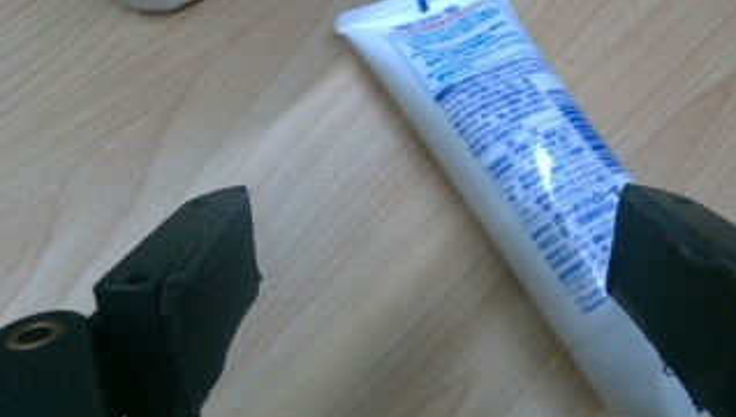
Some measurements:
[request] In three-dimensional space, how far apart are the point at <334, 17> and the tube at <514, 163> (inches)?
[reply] They're about 3.7in apart.
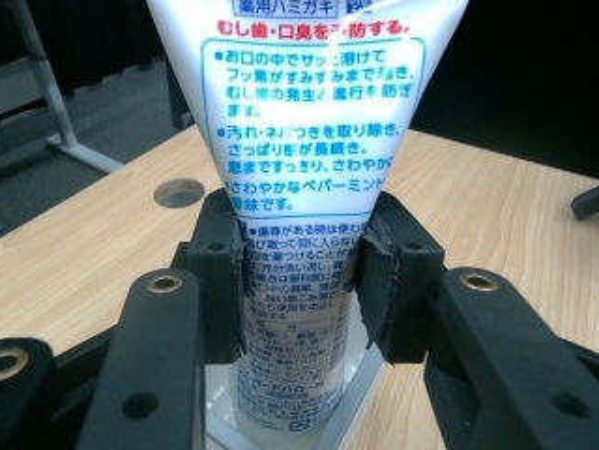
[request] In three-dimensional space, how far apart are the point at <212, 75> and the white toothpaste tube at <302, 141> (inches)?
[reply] They're about 0.9in apart.
